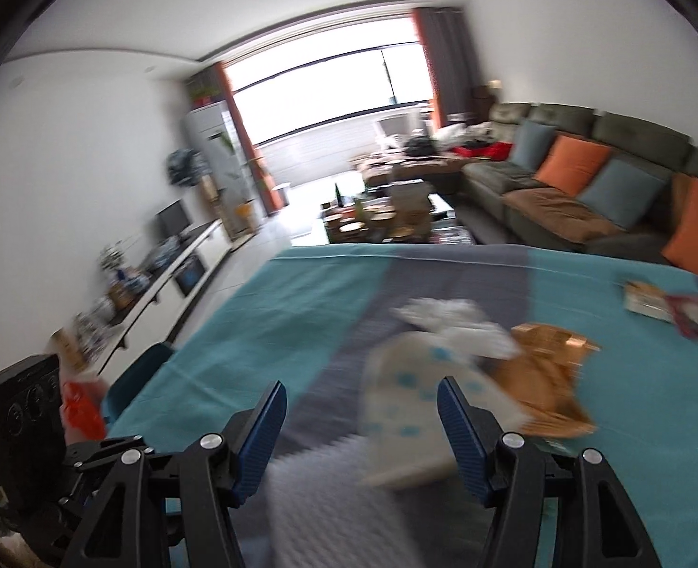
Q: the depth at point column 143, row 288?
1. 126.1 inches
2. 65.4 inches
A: 2
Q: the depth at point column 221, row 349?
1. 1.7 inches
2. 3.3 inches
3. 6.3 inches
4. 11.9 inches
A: 4
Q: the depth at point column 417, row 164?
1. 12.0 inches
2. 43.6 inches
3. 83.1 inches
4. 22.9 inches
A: 3
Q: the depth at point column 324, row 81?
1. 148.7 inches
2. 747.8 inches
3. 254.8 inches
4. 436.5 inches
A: 1
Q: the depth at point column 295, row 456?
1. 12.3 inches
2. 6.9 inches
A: 2
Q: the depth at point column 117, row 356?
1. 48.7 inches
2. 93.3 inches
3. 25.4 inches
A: 1
